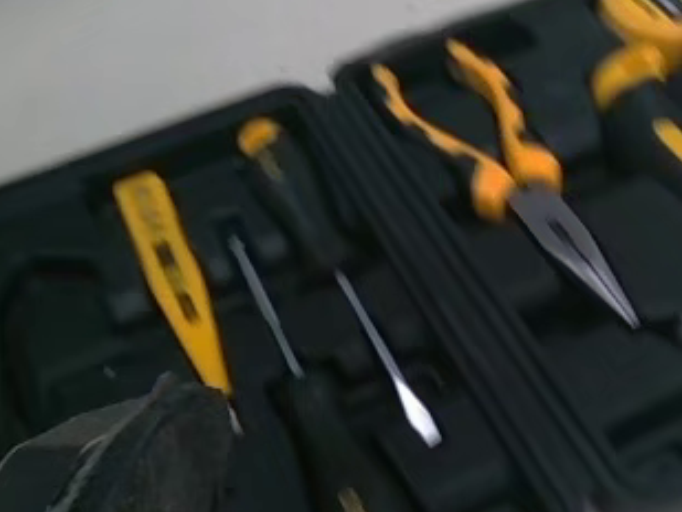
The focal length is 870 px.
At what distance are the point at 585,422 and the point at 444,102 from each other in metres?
0.153

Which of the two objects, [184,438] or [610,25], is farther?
[610,25]

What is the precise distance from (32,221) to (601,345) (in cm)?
20.8

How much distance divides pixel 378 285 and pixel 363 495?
0.248ft

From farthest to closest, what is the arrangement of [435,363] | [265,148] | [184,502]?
1. [265,148]
2. [435,363]
3. [184,502]

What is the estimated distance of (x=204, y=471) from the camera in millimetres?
98

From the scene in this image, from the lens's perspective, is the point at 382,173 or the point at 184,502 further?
the point at 382,173

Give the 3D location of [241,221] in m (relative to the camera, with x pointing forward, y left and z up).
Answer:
(0.315, 0.034, 0.011)

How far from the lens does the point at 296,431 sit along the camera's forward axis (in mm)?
246

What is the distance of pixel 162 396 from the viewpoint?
91 millimetres

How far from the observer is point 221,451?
106 millimetres

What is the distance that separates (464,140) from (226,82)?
0.121 metres

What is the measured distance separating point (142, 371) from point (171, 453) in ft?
0.649

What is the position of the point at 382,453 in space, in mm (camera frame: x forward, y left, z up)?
(237, -11, -55)

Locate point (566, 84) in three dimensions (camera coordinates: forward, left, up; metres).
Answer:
(0.327, -0.086, 0.065)

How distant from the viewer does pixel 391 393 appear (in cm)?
25.1

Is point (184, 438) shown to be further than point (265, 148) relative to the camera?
No

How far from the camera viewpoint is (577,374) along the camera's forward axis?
23.8cm

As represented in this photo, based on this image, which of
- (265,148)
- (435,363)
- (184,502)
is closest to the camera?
(184,502)

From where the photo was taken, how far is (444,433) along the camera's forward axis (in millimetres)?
235

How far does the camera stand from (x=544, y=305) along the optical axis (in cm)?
26.1

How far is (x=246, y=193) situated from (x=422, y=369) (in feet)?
0.357

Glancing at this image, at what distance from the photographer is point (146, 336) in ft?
0.945
